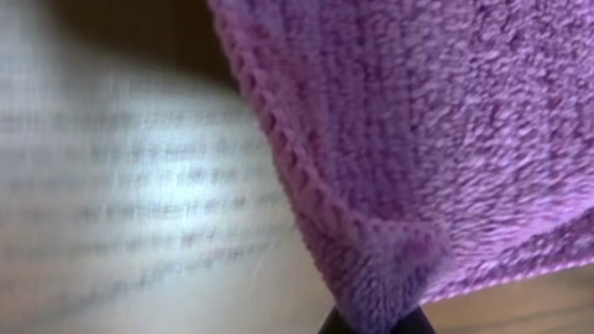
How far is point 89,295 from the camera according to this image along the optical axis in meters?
0.125

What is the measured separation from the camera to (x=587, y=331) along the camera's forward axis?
0.721ft

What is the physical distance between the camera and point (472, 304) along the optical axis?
175 mm

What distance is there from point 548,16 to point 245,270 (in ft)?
0.328

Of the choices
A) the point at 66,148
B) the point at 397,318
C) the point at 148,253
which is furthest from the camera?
the point at 148,253

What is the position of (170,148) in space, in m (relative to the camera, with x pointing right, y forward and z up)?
(-0.027, 0.107, 0.004)

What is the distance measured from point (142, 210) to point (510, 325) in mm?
159

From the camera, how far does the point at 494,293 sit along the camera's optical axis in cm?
17.5

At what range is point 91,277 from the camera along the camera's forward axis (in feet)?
0.399

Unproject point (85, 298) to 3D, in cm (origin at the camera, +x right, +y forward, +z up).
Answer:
(-5.0, 12.5, -3.2)

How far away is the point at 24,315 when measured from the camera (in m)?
0.123

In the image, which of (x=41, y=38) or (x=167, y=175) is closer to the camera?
(x=41, y=38)

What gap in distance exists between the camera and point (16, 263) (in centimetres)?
11.4

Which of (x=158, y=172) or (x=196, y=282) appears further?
(x=196, y=282)

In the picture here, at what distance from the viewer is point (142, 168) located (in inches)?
4.25

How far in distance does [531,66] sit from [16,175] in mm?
113

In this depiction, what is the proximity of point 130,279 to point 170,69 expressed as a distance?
0.057m

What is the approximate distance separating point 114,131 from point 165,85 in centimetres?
1.4

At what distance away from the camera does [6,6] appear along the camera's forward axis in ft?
0.276

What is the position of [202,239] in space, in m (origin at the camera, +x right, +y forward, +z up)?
(-0.023, 0.123, -0.018)

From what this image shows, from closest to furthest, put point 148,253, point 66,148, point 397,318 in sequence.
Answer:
point 397,318 → point 66,148 → point 148,253
